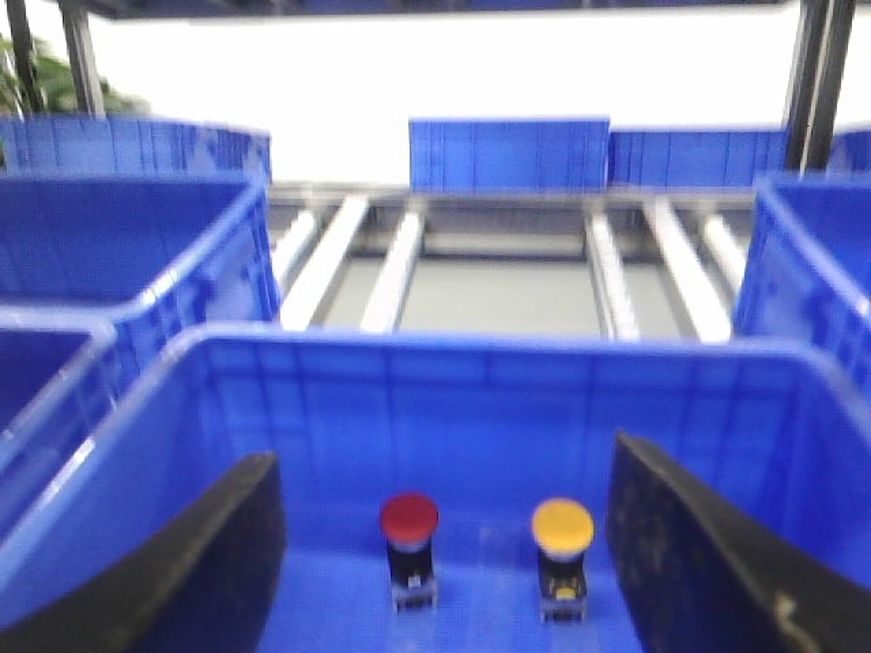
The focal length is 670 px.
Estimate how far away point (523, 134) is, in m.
1.427
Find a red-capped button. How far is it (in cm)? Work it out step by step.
Location: (410, 516)
Opposite edges: (380, 518), (437, 518)
Size in pixels = 437 - 380 = 57 px
True size ~ 3.7 cm
Depth = focal length * true size / size in pixels = 670 * 3.7 / 57 = 43.5 cm
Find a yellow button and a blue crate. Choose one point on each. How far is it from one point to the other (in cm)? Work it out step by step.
Yellow button: pixel (561, 520), depth ~ 42.2 cm
Blue crate: pixel (457, 155), depth ~ 145.2 cm
Gap across the image ~ 46.9 cm
Depth gap = 145.2 - 42.2 = 103.0 cm
Distance = sqrt(gap across the image**2 + depth gap**2) = sqrt(46.9**2 + 103.0**2) = 113.2 cm
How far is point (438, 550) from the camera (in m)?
0.499
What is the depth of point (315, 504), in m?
0.532
